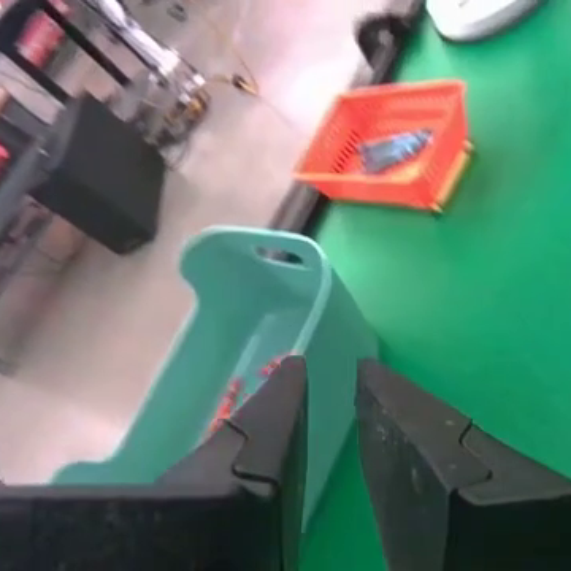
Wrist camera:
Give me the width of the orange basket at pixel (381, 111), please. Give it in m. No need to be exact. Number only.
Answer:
0.16
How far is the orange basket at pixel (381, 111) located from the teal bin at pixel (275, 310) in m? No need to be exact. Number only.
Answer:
0.23
